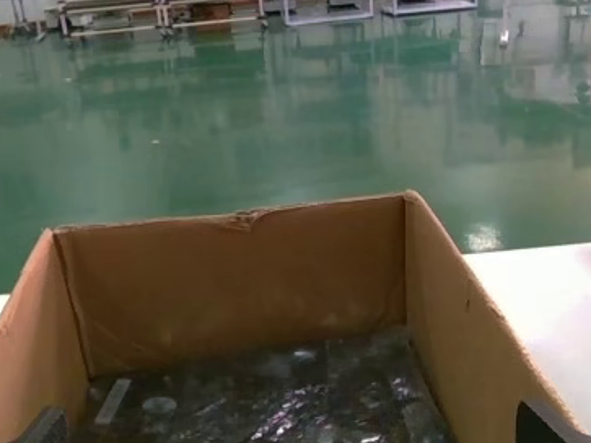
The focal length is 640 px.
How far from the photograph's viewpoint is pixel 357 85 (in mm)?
4146

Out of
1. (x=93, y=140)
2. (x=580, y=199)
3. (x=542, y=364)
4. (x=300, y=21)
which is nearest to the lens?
(x=542, y=364)

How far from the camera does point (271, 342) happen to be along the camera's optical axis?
18.07 inches

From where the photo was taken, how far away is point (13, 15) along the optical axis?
6.76 meters

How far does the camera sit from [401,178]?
2.74 m

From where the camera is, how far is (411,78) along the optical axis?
13.831 ft

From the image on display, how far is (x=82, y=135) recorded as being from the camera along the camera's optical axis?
361.8 centimetres

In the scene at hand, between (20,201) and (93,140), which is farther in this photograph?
(93,140)

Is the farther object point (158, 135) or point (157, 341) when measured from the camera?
point (158, 135)

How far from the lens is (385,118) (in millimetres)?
3507

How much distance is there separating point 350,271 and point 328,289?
0.02 metres

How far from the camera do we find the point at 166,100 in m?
4.18

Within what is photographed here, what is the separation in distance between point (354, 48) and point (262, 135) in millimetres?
2131

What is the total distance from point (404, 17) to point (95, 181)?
4281 millimetres

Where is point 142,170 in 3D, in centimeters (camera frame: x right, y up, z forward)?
(-74.3, 25.0, 307.2)

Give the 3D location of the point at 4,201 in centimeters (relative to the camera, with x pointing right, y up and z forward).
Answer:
(-131.8, 9.1, 283.8)

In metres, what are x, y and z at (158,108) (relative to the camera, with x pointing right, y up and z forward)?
(-0.871, 0.720, 3.992)

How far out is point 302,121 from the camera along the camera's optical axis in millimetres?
3556

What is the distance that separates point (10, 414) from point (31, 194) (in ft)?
9.16

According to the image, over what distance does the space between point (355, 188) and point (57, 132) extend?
77.35 inches

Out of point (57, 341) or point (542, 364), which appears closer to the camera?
point (57, 341)

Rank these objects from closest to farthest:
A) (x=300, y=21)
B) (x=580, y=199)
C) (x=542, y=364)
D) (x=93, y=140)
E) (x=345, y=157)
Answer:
(x=542, y=364) < (x=580, y=199) < (x=345, y=157) < (x=93, y=140) < (x=300, y=21)

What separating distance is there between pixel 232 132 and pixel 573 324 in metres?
3.03
